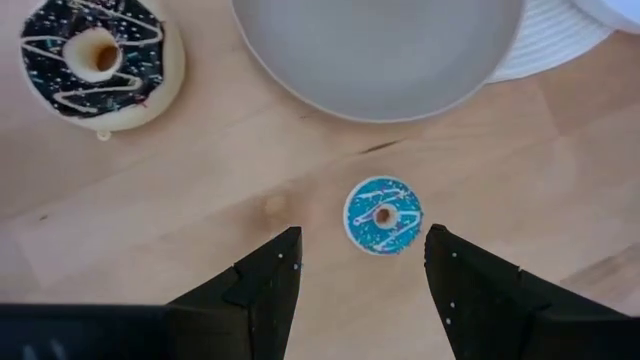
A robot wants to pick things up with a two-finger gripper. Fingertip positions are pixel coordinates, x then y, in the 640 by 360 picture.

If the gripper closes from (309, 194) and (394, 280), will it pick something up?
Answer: No

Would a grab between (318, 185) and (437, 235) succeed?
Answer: Yes

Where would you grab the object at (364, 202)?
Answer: [[357, 264], [393, 162]]

